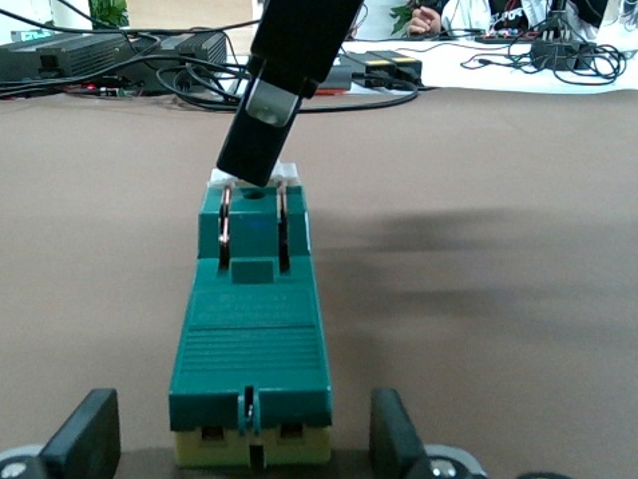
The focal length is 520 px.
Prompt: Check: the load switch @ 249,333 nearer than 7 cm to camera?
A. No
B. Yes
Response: A

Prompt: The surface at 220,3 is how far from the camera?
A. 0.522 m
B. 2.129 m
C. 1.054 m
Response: C

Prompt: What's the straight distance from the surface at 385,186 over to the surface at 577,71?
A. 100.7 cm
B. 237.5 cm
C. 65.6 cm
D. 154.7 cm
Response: C

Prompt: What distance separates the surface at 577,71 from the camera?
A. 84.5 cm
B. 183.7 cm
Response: A

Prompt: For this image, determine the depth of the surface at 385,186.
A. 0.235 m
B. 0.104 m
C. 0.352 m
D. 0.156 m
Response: C

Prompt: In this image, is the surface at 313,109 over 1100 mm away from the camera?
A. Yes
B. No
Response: B

